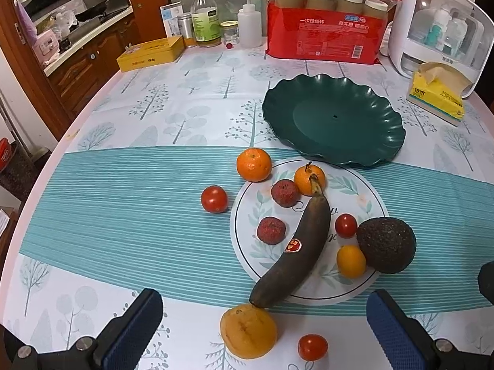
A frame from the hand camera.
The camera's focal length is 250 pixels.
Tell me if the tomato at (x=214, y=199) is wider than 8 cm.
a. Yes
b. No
b. No

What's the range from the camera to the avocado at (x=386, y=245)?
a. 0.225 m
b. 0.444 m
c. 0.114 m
a. 0.225 m

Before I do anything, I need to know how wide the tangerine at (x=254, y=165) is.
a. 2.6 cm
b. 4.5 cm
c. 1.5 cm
b. 4.5 cm

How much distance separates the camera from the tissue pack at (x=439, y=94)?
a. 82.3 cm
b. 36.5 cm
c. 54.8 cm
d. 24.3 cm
b. 36.5 cm

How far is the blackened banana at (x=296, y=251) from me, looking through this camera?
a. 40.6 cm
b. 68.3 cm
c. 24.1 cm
c. 24.1 cm

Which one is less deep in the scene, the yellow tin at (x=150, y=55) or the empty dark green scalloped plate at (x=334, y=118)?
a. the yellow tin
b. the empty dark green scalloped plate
b. the empty dark green scalloped plate

